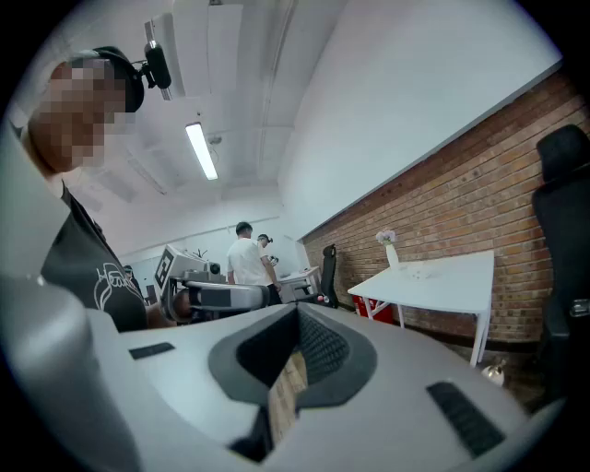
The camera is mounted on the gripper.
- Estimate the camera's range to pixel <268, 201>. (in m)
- 3.52 meters.
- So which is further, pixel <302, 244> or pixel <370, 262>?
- Pixel <302, 244>.
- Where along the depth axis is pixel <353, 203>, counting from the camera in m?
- 1.36 meters.
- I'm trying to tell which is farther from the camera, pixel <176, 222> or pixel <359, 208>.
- Pixel <176, 222>.
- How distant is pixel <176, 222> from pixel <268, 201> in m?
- 2.42 meters.
